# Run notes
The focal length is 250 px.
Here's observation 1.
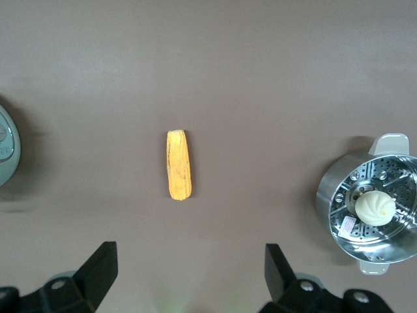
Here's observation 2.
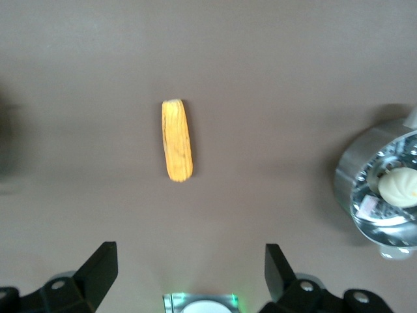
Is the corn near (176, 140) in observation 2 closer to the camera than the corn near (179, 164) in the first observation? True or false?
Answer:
true
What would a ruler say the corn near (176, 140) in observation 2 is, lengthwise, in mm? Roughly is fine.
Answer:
154
